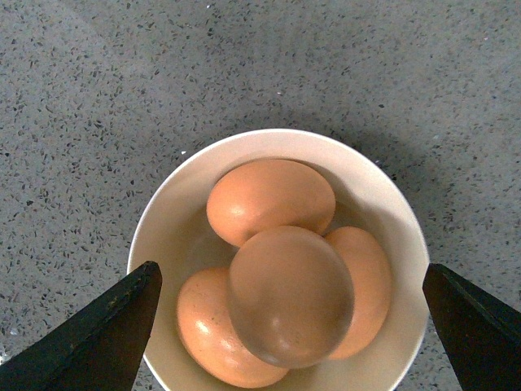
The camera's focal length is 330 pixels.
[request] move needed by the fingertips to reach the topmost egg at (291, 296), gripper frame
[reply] Right: 0.0 inches / down: 0.1 inches / back: 0.3 inches.
